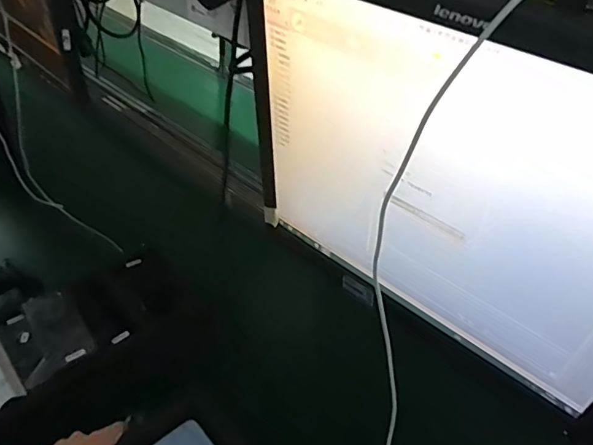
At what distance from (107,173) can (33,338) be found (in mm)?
755

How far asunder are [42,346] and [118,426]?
13.82 inches

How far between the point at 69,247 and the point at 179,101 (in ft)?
2.00

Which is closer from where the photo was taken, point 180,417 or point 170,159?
point 180,417

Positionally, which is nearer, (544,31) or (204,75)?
(544,31)

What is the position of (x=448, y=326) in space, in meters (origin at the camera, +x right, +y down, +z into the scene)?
(0.139, 0.095, 0.441)

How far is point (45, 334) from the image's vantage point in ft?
2.73

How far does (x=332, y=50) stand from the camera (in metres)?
0.36

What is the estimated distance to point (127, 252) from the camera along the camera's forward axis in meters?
0.98

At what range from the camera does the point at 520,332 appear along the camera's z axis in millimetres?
391

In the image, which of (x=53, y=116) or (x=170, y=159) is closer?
(x=53, y=116)

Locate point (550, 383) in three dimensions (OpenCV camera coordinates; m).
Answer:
(0.209, 0.132, 0.394)

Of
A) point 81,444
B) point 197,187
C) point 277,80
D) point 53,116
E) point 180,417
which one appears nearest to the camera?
point 277,80

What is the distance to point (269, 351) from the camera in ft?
2.03

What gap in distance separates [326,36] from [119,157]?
1272 mm

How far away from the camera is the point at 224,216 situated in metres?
1.03

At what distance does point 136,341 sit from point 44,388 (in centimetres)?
19.8

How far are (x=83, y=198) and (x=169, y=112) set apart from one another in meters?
0.37

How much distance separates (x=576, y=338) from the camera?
349mm

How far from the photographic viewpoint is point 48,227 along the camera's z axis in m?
1.53

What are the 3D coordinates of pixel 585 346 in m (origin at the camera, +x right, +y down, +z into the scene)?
(0.211, 0.091, 0.350)

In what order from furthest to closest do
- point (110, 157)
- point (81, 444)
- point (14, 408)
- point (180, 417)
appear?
point (110, 157)
point (14, 408)
point (180, 417)
point (81, 444)

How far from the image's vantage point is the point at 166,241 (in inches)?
39.62
